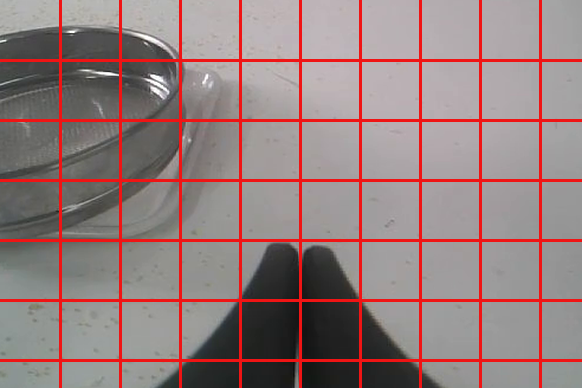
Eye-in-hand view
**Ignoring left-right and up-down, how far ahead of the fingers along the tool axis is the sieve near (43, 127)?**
The sieve near (43, 127) lies ahead of the gripper tips, along the gripper axis, by 32.2 centimeters.

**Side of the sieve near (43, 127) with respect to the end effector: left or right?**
Relative to my fingers, the sieve near (43, 127) is on my left.

